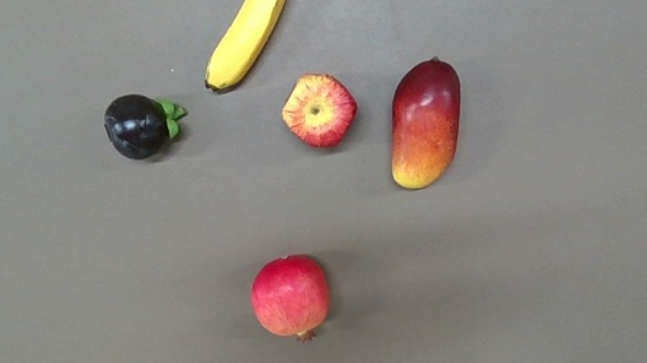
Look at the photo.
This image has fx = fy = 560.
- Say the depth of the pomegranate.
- 0.532 m
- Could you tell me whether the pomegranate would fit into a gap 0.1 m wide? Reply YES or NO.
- YES
